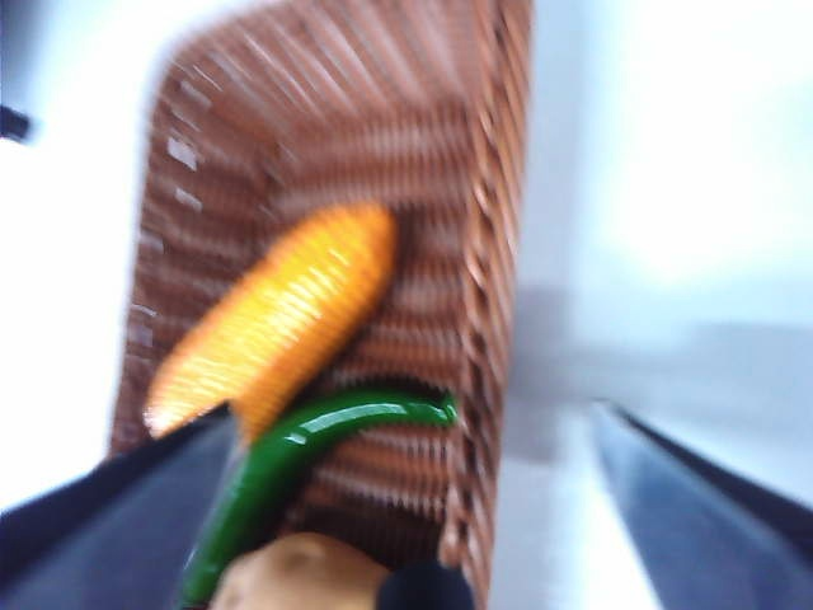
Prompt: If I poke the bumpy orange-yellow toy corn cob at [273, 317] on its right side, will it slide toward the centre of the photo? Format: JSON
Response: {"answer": "no"}

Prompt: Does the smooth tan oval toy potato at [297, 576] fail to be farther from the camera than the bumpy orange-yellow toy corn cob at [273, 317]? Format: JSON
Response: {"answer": "yes"}

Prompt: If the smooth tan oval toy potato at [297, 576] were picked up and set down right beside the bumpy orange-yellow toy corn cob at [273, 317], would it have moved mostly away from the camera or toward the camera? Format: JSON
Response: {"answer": "away from the camera"}

